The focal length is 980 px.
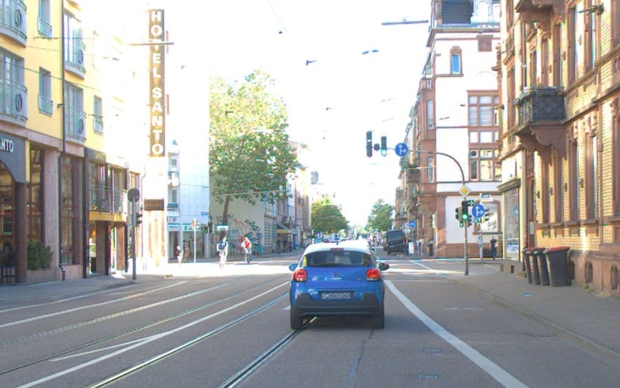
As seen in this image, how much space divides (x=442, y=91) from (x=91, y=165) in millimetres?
37875

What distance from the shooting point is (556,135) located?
28849 mm

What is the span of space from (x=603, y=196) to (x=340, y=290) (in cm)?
982

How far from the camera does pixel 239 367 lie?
12.4 metres

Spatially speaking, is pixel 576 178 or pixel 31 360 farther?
pixel 576 178

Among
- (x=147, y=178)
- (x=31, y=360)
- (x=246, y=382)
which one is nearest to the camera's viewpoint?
(x=246, y=382)

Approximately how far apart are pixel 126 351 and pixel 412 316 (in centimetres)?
754

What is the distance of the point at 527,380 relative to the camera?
35.8ft

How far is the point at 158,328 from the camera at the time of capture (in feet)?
60.4

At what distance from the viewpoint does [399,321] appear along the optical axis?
19003 millimetres

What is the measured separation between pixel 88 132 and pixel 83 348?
28110 millimetres

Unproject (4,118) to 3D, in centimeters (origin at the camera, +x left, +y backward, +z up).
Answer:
(997, -3294, 234)

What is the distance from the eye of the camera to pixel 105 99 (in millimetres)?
45780

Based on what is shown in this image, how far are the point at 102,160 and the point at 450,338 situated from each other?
31.1m

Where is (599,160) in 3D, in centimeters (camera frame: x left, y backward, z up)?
(-740, -2477, 83)

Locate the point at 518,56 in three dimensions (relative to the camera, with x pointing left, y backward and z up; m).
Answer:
(-7.92, -37.16, 4.99)

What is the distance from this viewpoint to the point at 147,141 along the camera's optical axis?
53.2m

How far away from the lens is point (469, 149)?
7576cm

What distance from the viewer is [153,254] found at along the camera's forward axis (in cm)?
5582

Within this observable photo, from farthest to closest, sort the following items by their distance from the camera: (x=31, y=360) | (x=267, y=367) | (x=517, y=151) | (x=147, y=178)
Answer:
(x=147, y=178) → (x=517, y=151) → (x=31, y=360) → (x=267, y=367)

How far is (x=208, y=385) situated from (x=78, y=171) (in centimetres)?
3265

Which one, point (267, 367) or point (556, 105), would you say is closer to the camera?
point (267, 367)

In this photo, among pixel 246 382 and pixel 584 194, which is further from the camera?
pixel 584 194
